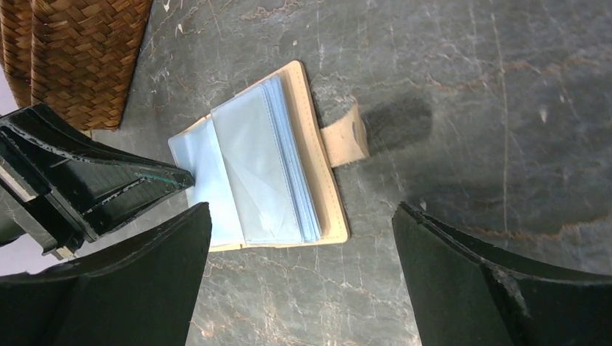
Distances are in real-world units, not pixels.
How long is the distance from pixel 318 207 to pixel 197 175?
0.395 ft

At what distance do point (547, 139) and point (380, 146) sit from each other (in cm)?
6.5

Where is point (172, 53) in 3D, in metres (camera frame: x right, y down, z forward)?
(-0.110, -0.098, 0.258)

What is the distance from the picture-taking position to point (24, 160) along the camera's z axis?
0.201m

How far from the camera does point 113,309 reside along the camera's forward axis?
0.240 ft

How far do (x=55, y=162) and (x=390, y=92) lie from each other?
0.726 feet

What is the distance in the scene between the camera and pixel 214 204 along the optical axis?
245 millimetres

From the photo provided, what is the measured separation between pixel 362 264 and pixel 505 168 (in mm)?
86

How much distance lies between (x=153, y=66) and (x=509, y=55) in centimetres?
27.6

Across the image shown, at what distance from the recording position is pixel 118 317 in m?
0.075

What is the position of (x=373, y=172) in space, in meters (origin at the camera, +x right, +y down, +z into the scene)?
(0.034, 0.000, 0.158)

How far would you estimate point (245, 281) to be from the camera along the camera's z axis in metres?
0.252

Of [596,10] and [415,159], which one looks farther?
[415,159]

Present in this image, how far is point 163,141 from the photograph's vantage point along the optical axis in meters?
0.299

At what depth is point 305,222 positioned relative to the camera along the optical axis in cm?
18.2

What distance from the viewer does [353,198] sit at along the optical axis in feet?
0.553

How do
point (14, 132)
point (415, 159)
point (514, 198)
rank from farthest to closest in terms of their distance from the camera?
point (14, 132) > point (415, 159) > point (514, 198)

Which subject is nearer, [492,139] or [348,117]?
[492,139]

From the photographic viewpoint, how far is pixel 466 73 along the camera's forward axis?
0.403 ft

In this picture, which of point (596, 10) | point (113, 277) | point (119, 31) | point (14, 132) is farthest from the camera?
point (119, 31)

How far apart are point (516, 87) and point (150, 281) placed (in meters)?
0.137

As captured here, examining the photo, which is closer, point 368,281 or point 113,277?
point 113,277

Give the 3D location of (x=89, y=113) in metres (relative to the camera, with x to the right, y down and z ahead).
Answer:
(-0.220, -0.061, 0.321)
